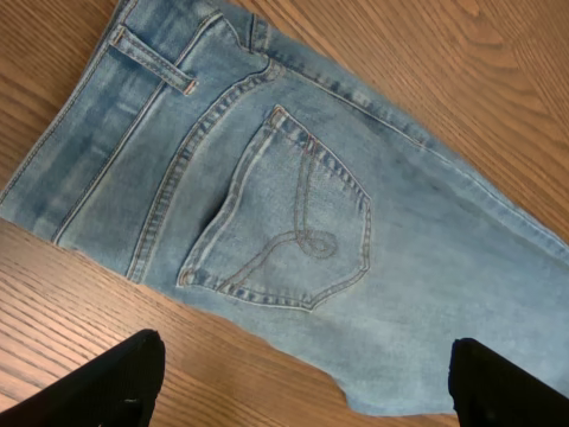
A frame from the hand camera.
nearer the camera, the spot at 497,272 or the spot at 452,101:
the spot at 452,101
the back pocket at 283,225 depth value:
299mm
depth of the spot at 488,155:
362mm
real distance the spot at 230,189 to the back pocket at 283,225:
50mm
viewer distance to the spot at 513,337:
426mm
measured distance the spot at 497,272 to the spot at 513,337:
93mm
distance from camera to the spot at 70,265:
291mm
